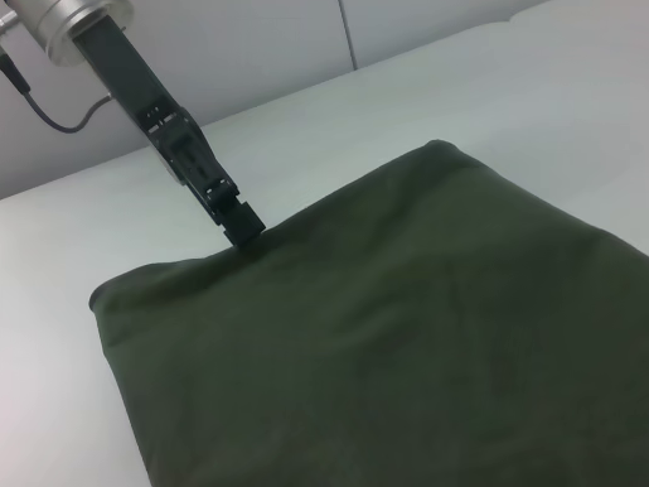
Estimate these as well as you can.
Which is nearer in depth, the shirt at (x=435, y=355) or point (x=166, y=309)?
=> the shirt at (x=435, y=355)
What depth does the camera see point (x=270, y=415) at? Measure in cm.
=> 32.6 cm
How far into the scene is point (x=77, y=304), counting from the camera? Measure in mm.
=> 480 mm
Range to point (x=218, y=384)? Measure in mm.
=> 356 mm
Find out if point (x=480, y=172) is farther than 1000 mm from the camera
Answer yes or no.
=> no
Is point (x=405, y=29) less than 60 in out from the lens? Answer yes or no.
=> yes
